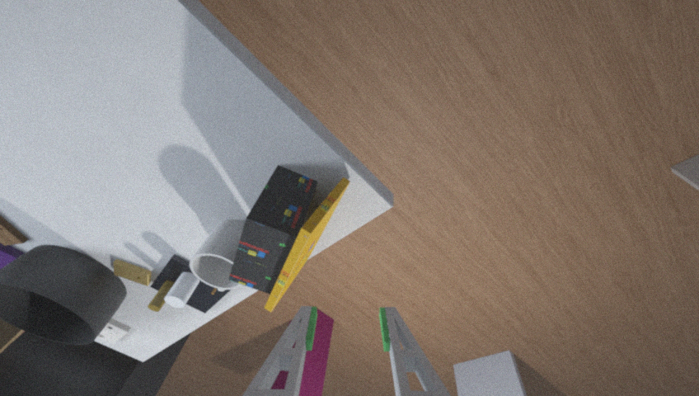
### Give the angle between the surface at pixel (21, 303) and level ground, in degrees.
87°

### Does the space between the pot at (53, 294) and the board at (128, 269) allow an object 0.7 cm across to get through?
yes

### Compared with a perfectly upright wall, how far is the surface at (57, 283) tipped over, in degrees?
2°

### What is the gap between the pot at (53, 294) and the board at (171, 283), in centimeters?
6.4 cm

